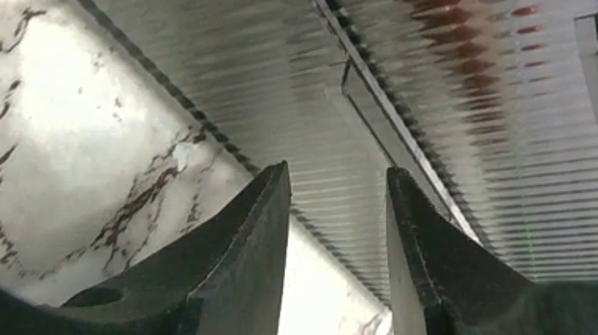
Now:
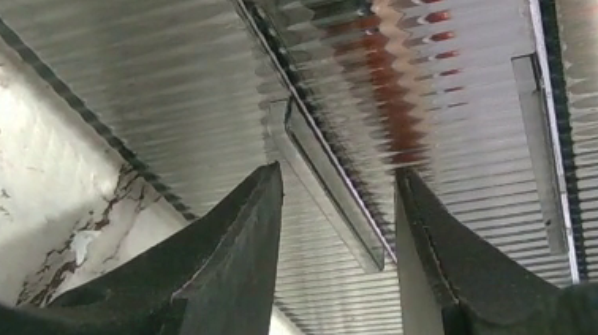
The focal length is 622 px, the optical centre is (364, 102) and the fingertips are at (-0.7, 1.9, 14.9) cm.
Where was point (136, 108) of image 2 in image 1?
[203, 70]
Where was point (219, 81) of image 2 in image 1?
[277, 44]
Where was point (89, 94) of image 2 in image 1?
[159, 57]
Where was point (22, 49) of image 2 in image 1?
[98, 14]
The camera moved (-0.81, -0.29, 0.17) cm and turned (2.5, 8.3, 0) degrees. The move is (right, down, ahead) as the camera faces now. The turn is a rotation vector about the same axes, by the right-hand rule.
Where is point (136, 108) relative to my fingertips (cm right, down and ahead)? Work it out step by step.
Same point in image 1: (203, 70)
Lens distortion: small
With the camera's turn undone = (203, 70) rotated by (-2.5, -8.3, 0) degrees = (103, 96)
Disparity in x = 103 - 136 = -33 px
Pixels from centre = 103 - 364 = -261 px
Depth = (focal length × move right - pixels from centre × move ahead) / disparity = (622 × (-0.81) - (-261) × 0.17) / (-33) = (-503.82 - (-44.37)) / (-33) = -459.45 / (-33) = 13.9 cm
Right of the camera = (x - centre x) × depth / focal length = (136 - 364) × 13.9 / 622 = -5.1 cm
Down from the camera = (y - centre y) × depth / focal length = (108 - 102) × 13.9 / 622 = 0.1 cm
Offset = (right, down, depth) - fingertips = (-5.1, 0.1, 13.9) - (-0.7, 1.9, 14.9) = (-4.4, -1.8, -1.0) cm
Between the fingers? no
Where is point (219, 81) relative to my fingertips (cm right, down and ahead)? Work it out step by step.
Same point in image 1: (277, 44)
Lens distortion: small
With the camera's turn undone = (277, 44) rotated by (-2.5, -8.3, 0) degrees = (183, 70)
Disparity in x = 183 - 219 = -36 px
Pixels from centre = 183 - 364 = -181 px
Depth = (focal length × move right - pixels from centre × move ahead) / disparity = (622 × (-0.81) - (-181) × 0.17) / (-36) = (-503.82 - (-30.77)) / (-36) = -473.05 / (-36) = 13.1 cm
Right of the camera = (x - centre x) × depth / focal length = (219 - 364) × 13.1 / 622 = -3.1 cm
Down from the camera = (y - centre y) × depth / focal length = (81 - 102) × 13.1 / 622 = -0.4 cm
Offset = (right, down, depth) - fingertips = (-3.1, -0.4, 13.1) - (-0.7, 1.9, 14.9) = (-2.4, -2.3, -1.8) cm
Between the fingers? no
